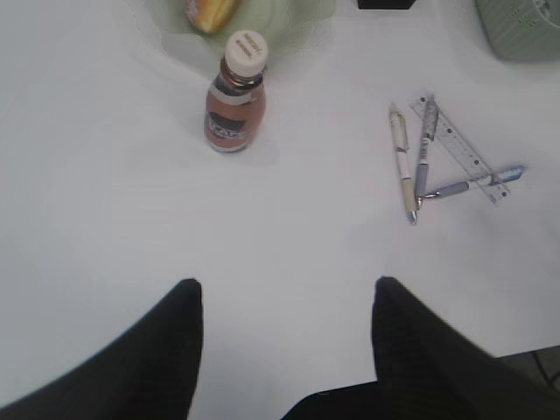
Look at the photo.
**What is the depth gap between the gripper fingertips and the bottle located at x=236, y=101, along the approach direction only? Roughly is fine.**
27 cm along the approach axis.

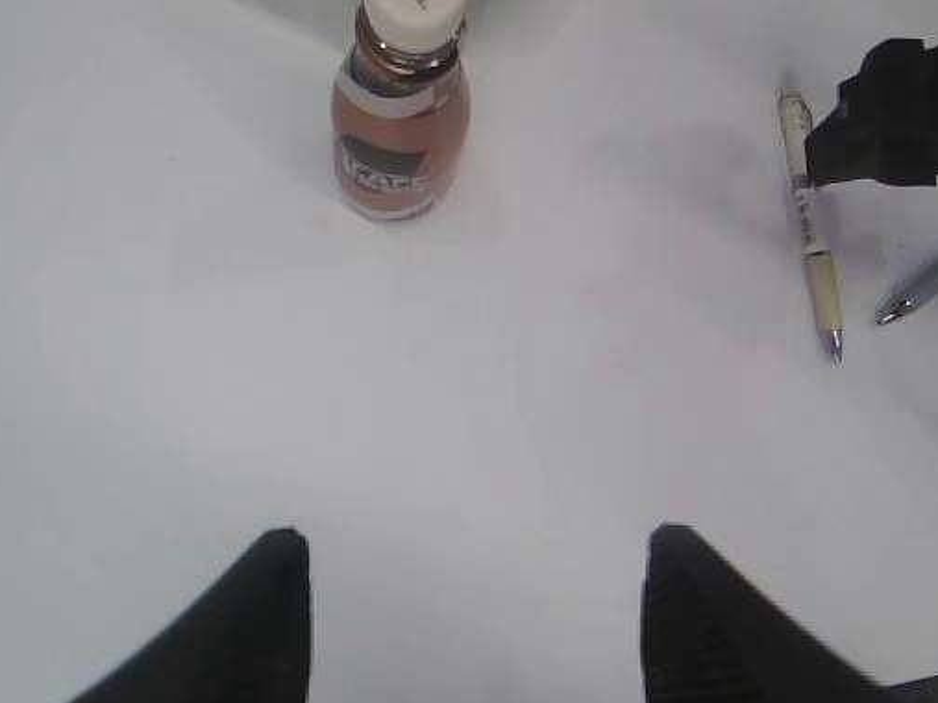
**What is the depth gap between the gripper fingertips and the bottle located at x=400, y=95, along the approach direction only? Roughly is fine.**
23 cm along the approach axis.

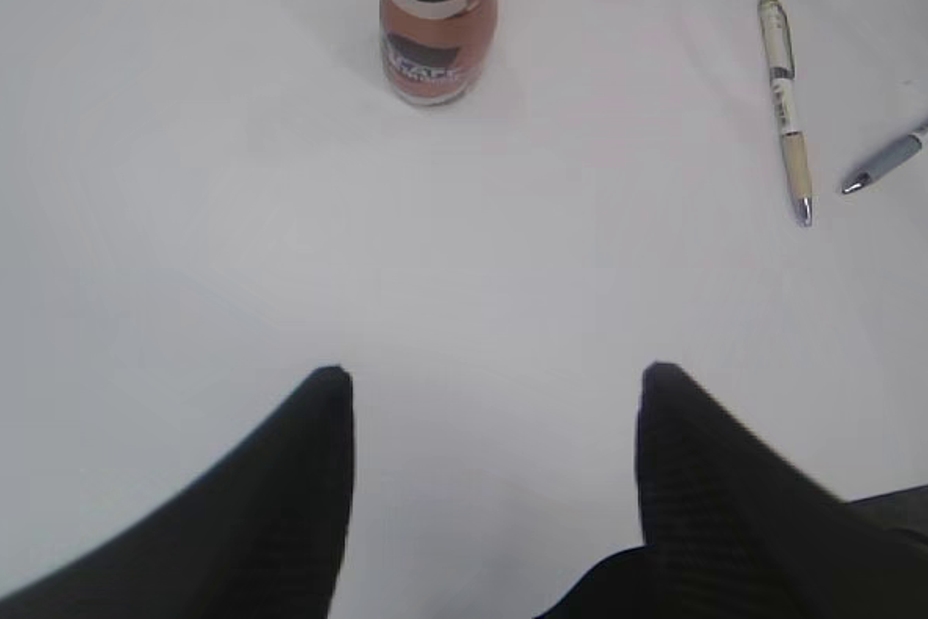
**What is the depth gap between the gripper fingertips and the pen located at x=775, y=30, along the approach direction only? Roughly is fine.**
38 cm along the approach axis.

